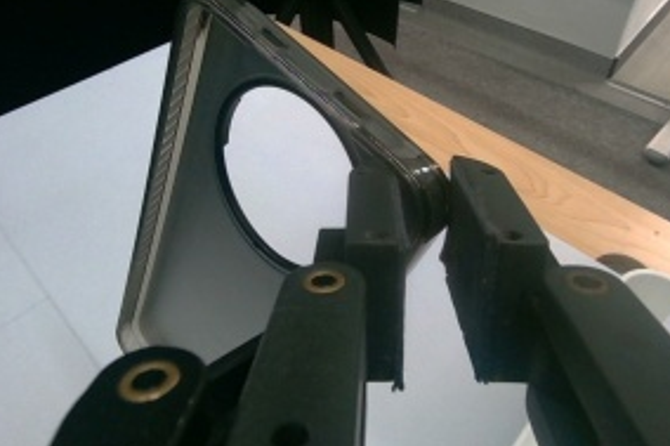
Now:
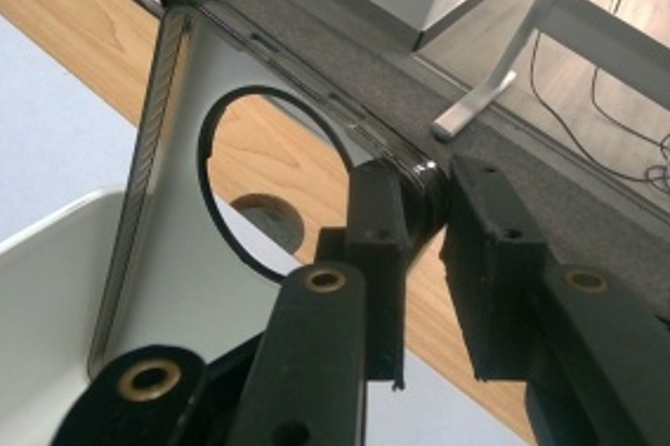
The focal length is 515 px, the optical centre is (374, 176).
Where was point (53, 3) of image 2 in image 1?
[410, 127]
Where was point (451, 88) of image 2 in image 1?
[656, 109]
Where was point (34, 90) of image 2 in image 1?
hidden
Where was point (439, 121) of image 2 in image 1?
[652, 145]
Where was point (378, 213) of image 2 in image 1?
on the gripper
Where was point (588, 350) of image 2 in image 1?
on the gripper
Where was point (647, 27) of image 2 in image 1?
out of view
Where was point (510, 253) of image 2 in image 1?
on the gripper
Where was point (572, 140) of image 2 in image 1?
out of view
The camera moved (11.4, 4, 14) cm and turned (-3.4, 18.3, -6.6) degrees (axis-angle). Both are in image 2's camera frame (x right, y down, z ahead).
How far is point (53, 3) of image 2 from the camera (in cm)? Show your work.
Match in image 1: (410, 127)
Lens distortion: small
With the camera's turn undone = (410, 127) rotated by (3.4, -18.3, 6.6) degrees = (250, 89)
Disparity in x = 250 - 53 = 197 px
Pixels from centre = 250 - 374 = -124 px
Depth = (focal length * move right - pixels from centre * move ahead) / disparity = (515 * 11.4 - (-124) * 14) / 197 = (5871 - (-1736)) / 197 = 7607 / 197 = 38.6 cm
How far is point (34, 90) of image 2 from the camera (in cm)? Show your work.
Match in image 1: hidden, so can't triangulate
Depth by eye ~ 29.3 cm
